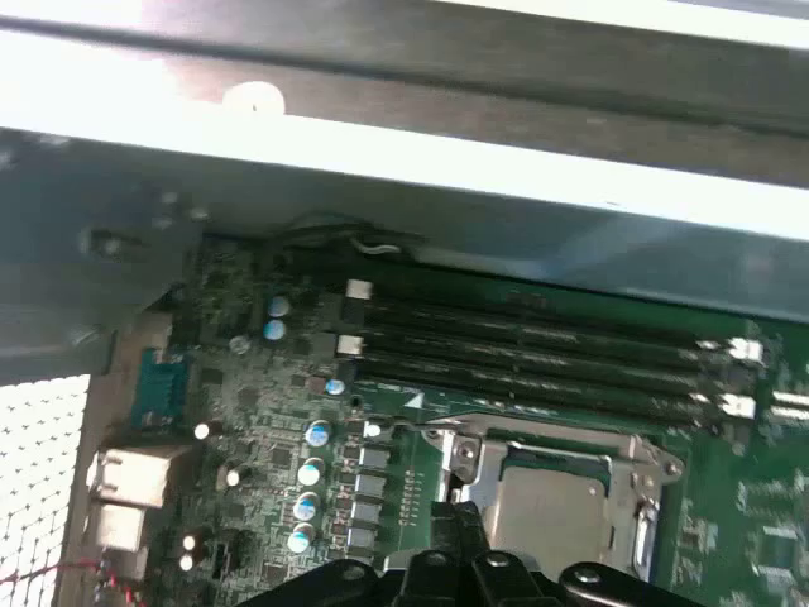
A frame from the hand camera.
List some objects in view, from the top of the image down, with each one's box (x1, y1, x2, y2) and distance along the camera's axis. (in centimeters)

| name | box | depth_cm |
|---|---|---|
| green motherboard | [145, 238, 809, 607] | 18.5 |
| blue silver capacitor | [268, 296, 291, 319] | 18.8 |
| black RAM slot | [365, 301, 727, 371] | 18.7 |
| blue silver capacitor | [263, 320, 286, 341] | 18.7 |
| black RAM slot | [362, 326, 718, 395] | 18.6 |
| black RAM slot | [356, 353, 713, 421] | 18.5 |
| blue silver capacitor | [325, 379, 345, 396] | 18.5 |
| metal CPU socket bracket | [422, 414, 684, 580] | 17.3 |
| blue silver capacitor | [305, 420, 331, 448] | 18.3 |
| blue silver capacitor | [297, 458, 325, 487] | 18.3 |
| blue silver capacitor | [292, 492, 320, 521] | 18.3 |
| blue silver capacitor | [287, 524, 315, 554] | 18.3 |

